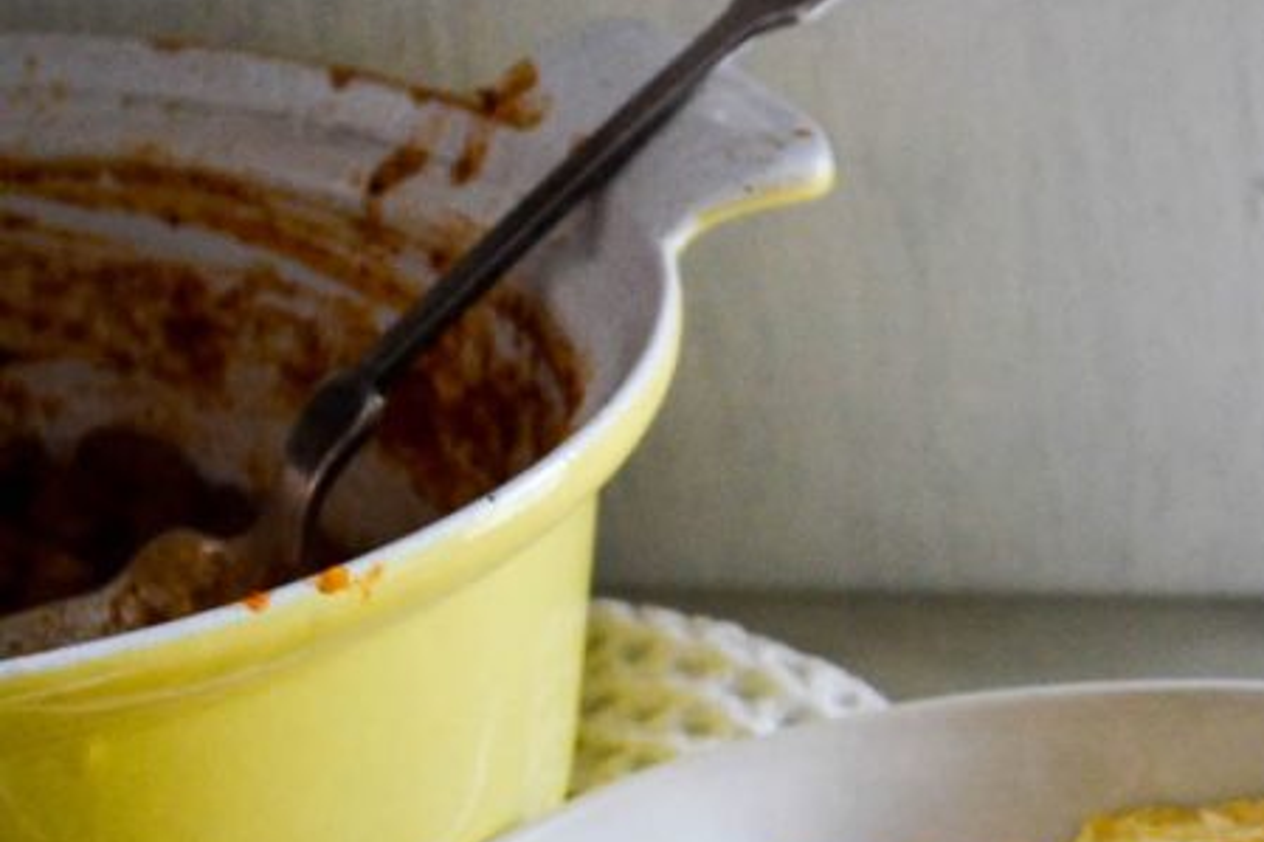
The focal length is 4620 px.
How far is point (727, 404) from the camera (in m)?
0.642
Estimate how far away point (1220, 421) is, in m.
0.638
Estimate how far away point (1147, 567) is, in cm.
65.5
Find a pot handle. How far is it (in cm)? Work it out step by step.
Position in the image: (691, 145)
Edge pixels: (536, 66), (817, 195)
Apparent size = sqrt((817 - 536)**2 + (195 - 66)**2) = 309 px
Physical size ~ 3.6 cm
Depth = focal length * physical size / apparent size = 4620 * 3.6 / 309 = 53.8 cm
